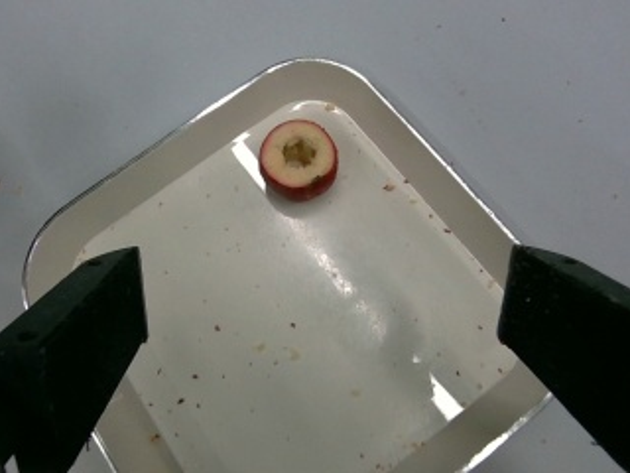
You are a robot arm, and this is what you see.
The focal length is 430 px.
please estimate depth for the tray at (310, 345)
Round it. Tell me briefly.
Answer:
Maybe 15 centimetres.
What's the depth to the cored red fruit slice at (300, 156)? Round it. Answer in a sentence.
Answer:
It's 16 centimetres away.
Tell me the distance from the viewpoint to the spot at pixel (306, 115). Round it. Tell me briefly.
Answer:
Depth: 18 centimetres.
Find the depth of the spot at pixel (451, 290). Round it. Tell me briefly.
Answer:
16 centimetres, roughly.
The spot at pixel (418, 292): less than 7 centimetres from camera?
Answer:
no
